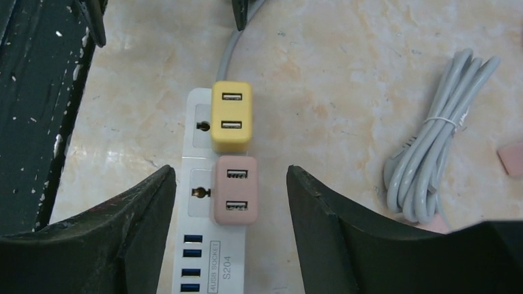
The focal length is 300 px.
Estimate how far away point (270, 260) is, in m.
0.23
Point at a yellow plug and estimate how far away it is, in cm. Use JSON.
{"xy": [230, 128], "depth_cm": 17.7}
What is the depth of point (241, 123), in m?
0.18
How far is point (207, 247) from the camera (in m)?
0.20
